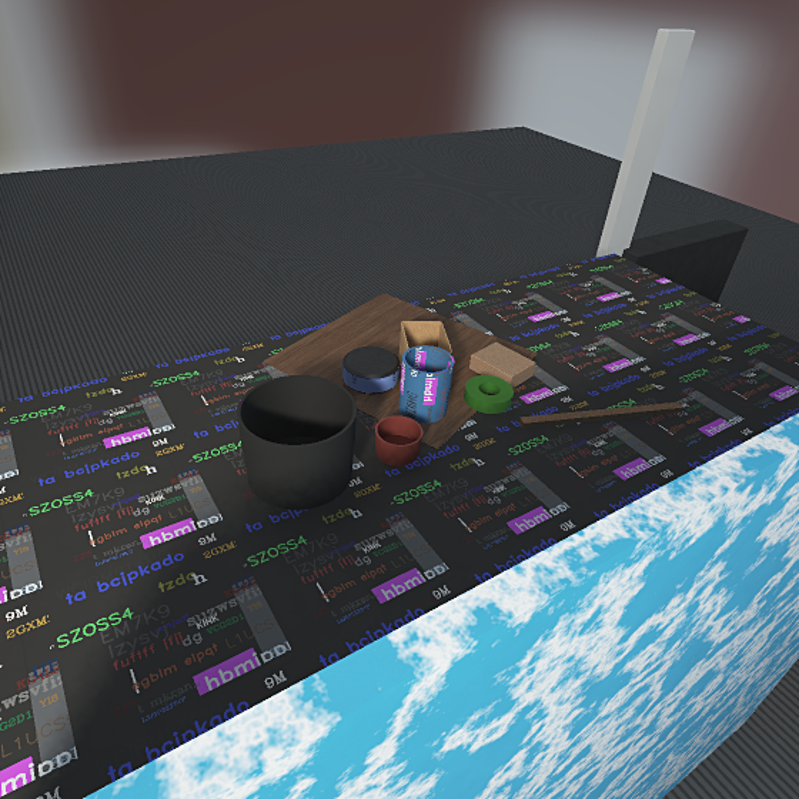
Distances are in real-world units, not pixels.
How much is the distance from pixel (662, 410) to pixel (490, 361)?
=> 263 mm
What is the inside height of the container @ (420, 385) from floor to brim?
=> 80 mm
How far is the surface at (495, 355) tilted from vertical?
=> 90°
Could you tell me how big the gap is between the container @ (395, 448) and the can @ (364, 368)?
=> 92 mm
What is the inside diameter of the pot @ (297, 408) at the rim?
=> 128 mm
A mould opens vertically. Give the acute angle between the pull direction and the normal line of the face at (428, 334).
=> 90°
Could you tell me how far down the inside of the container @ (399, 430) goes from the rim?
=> 30 mm
